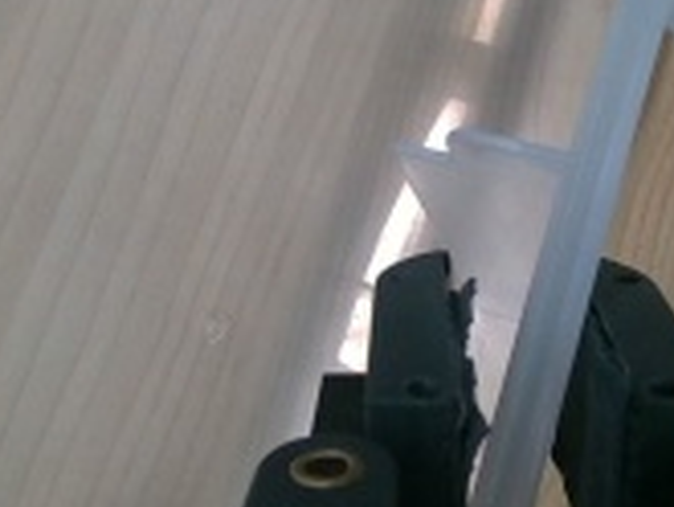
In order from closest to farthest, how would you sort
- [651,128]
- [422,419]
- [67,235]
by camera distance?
[422,419] < [651,128] < [67,235]

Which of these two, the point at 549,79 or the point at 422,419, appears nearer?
the point at 422,419

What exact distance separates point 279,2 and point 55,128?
60 mm

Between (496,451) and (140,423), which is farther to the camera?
(140,423)

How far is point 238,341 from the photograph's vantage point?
191 mm

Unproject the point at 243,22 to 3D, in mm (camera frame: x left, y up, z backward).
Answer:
(21, 53, -208)

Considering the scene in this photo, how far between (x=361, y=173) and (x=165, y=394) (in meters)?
0.063

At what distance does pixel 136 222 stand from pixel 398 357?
128mm

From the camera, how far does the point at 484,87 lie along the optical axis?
19.1 centimetres

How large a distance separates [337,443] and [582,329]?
0.096 ft

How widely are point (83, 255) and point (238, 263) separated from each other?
3.6cm

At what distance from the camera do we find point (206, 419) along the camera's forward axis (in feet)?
0.617

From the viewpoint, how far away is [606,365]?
0.082 m

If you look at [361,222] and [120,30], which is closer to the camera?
[361,222]

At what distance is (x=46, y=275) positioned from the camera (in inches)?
8.05

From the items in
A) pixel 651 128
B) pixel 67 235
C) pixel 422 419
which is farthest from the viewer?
pixel 67 235

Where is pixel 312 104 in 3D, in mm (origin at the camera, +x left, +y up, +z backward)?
(5, 33, -200)

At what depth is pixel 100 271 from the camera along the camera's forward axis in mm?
202

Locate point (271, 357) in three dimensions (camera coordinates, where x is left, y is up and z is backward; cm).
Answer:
(1.3, -2.2, -18.8)

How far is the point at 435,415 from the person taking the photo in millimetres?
78

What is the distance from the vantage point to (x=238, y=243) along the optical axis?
19.6 centimetres

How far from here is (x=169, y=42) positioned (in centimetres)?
21.1

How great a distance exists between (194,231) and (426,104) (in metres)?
0.058
